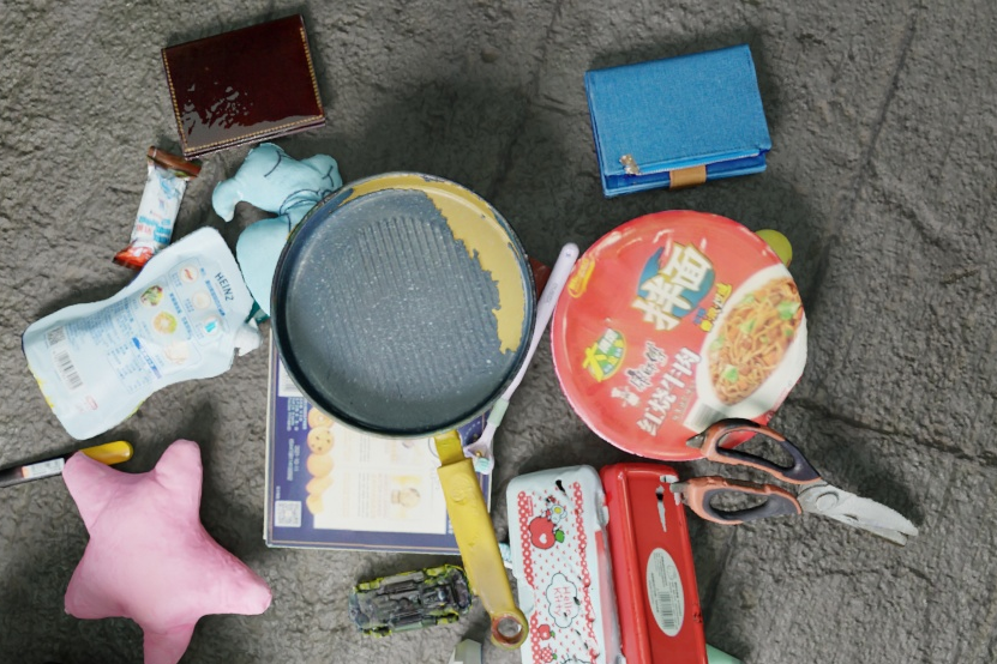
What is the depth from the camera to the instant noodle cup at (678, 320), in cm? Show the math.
Edges: (550, 335), (807, 335)
Real size across the view: about 20.3 cm
Size in pixels = 807 - 550 = 257 px
Focal length: about 1100 px
Depth = focal length * real size / size in pixels = 1100 * 20.3 / 257 = 86.9 cm
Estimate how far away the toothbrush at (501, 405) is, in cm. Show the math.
Edges: (568, 243), (476, 471)
Real size across the view: about 18.9 cm
Size in pixels = sqrt((568 - 476)^2 + (471 - 243)^2) = 246 px
Depth = focal length * real size / size in pixels = 1100 * 18.9 / 246 = 84.5 cm
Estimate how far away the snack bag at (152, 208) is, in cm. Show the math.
Edges: (175, 154), (130, 269)
Real size across the view: about 10.2 cm
Size in pixels = sqrt((175 - 130)^2 + (269 - 154)^2) = 123 px
Depth = focal length * real size / size in pixels = 1100 * 10.2 / 123 = 91.2 cm
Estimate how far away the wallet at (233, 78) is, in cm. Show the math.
Edges: (171, 102), (313, 67)
Real size across the view: about 12.0 cm
Size in pixels = sqrt((313 - 171)^2 + (102 - 67)^2) = 146 px
Depth = focal length * real size / size in pixels = 1100 * 12.0 / 146 = 90.4 cm
